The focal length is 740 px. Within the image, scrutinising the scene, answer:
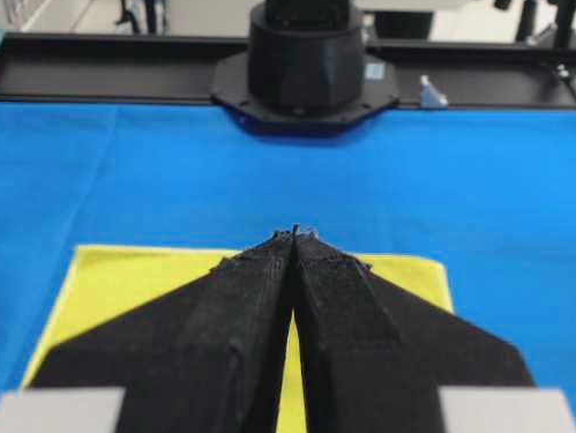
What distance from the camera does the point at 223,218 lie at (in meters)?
0.589

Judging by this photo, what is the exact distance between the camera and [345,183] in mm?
632

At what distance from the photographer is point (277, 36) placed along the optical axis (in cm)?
65.7

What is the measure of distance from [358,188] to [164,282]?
0.642 feet

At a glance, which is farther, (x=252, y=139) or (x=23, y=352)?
(x=252, y=139)

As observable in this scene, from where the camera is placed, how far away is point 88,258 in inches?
21.30

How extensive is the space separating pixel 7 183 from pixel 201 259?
0.720 ft

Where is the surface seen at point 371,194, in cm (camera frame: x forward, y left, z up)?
(61.8, -7.0, 1.8)

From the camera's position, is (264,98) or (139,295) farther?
(264,98)

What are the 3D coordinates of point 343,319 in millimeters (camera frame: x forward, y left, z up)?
(97, -7, -14)

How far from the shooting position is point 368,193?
619mm

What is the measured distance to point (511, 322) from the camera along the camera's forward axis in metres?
0.504

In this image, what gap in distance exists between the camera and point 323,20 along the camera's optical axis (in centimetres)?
65.7

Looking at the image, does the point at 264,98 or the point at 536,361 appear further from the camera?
the point at 264,98

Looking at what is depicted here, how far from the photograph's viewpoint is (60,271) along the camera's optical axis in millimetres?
541

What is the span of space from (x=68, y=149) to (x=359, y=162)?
0.893ft

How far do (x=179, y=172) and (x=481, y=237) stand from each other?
0.262 meters

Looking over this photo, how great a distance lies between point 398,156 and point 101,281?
296 mm

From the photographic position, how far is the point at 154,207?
60.2cm

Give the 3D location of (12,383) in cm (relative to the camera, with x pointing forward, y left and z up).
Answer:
(45.3, 17.1, -10.4)

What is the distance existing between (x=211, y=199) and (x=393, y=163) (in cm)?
16.9
